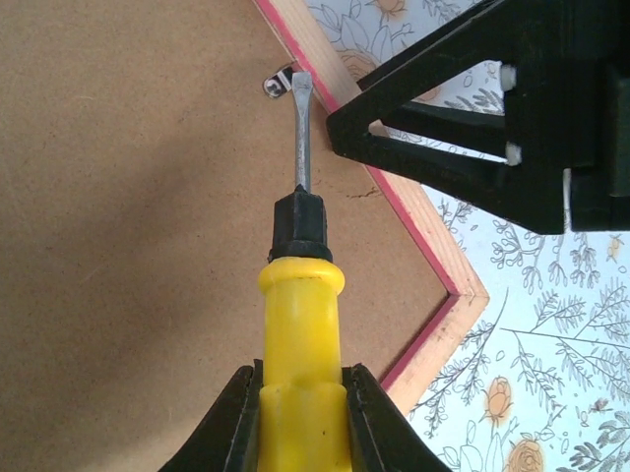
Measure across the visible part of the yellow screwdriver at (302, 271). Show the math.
True size: about 1.7 cm
Edges: (261, 271), (341, 271)
Size in the image = 341 - 261 = 80 px
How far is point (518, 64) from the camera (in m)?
0.101
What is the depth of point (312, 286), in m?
0.087
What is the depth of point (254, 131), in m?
0.148
